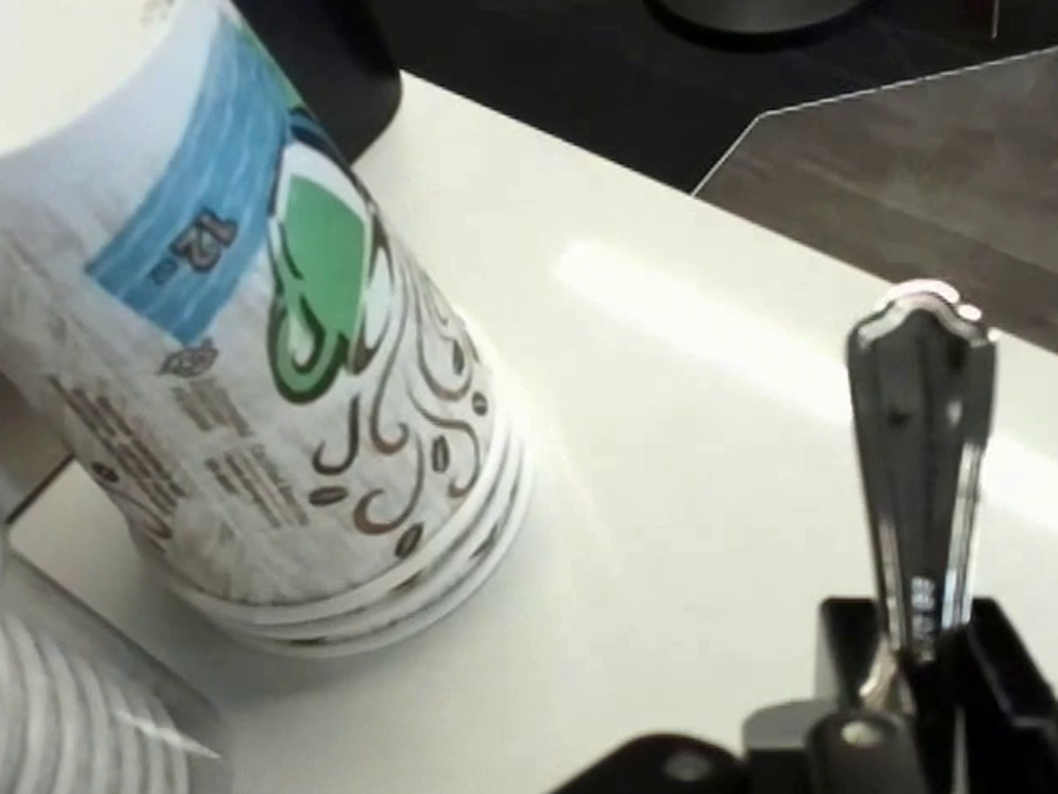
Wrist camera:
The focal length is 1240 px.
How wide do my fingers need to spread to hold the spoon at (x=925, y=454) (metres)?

roughly 0.016 m

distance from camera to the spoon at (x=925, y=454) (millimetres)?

roughly 163 mm

